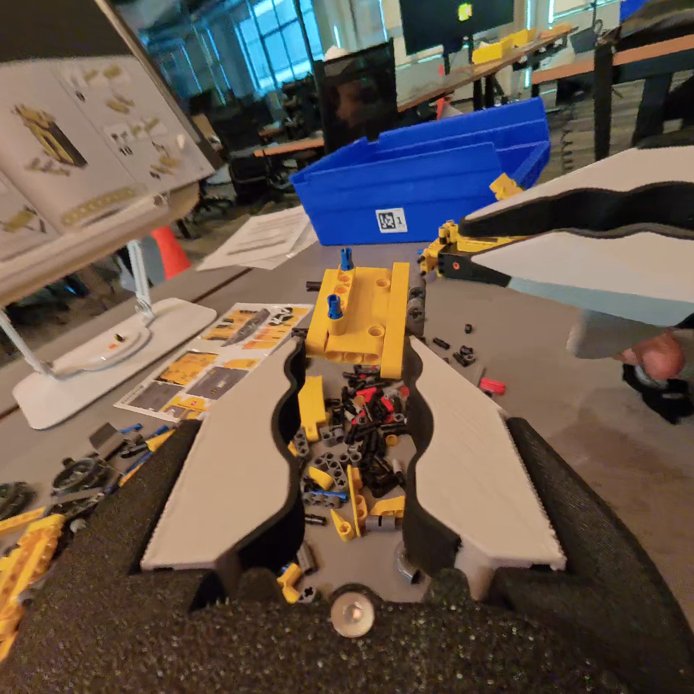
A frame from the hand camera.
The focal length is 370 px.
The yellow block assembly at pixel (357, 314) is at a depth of 157 mm.
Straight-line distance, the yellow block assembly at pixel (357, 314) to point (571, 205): 85 mm.
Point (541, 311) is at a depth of 308 mm.
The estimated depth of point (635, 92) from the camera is 3892 mm.
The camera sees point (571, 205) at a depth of 130 mm.
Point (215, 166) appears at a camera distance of 467 mm.
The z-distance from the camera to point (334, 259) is 534 mm.
